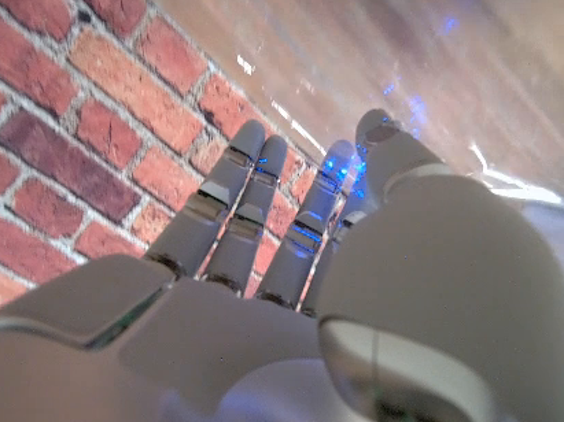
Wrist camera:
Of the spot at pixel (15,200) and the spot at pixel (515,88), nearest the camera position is the spot at pixel (515,88).
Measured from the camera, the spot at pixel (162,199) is 48.7 centimeters away.
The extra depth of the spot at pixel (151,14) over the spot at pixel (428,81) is 28.0 centimeters.
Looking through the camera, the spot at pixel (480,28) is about 10.8 centimeters away.
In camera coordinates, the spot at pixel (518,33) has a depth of 9.9 centimeters.
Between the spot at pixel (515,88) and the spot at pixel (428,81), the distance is 4.1 centimeters.
